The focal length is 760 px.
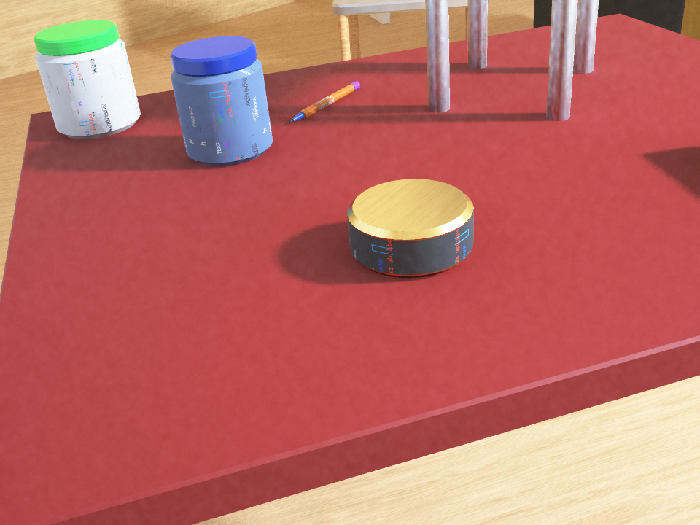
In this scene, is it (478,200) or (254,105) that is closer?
(478,200)

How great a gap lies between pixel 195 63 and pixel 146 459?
368 mm

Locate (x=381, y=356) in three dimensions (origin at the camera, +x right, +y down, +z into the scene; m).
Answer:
(0.018, 0.053, 0.429)

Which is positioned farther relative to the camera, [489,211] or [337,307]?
[489,211]

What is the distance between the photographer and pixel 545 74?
0.827 metres

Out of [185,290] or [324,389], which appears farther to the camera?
[185,290]

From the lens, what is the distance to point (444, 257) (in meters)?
0.489

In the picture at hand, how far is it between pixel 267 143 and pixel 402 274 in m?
0.255

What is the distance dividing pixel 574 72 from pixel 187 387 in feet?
1.935

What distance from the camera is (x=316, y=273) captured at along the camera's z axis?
51.2cm

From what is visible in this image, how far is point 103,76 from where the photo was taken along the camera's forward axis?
2.436 ft

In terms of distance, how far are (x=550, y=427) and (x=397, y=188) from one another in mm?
885

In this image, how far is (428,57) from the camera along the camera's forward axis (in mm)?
731

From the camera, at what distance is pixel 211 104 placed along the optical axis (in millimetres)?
646

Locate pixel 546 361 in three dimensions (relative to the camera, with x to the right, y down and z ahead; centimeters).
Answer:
(10.7, 5.4, 41.4)

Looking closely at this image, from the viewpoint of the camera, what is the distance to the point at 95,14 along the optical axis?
11.869ft

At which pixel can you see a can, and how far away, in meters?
(410,227), 0.483 meters

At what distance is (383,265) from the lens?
19.43 inches
